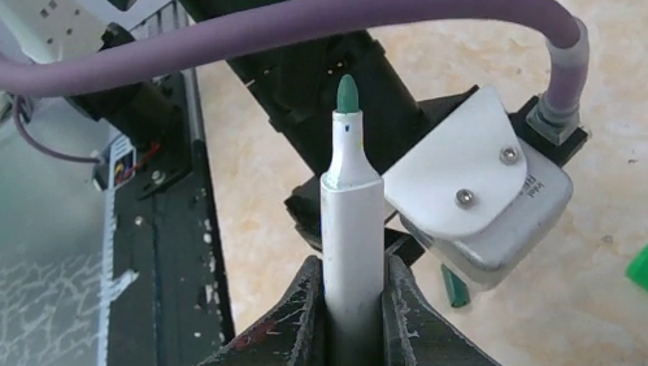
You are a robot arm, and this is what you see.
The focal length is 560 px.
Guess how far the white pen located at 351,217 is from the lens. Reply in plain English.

The camera is 11.3 cm from the white pen located at 351,217.

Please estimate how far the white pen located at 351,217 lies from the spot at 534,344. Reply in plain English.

24.6 cm or so.

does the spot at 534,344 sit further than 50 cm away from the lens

No.

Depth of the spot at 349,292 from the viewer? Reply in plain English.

About 11.3 cm.

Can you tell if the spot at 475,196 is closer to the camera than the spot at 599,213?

Yes.

